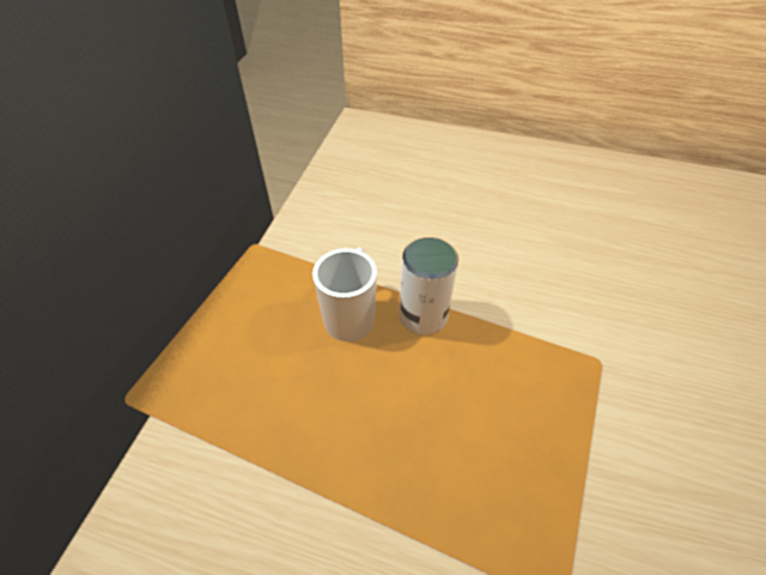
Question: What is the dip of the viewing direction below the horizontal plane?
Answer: around 51 degrees

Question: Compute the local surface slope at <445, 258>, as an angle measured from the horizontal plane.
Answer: around 0 degrees

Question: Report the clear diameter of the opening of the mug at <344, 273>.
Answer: around 2.6 in

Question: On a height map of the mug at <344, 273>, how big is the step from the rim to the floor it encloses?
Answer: around 3.6 in

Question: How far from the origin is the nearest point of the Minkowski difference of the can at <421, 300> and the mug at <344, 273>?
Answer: around 1.2 in

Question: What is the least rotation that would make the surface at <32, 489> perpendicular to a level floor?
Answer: around 0 degrees

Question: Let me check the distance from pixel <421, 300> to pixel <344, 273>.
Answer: around 4.4 in

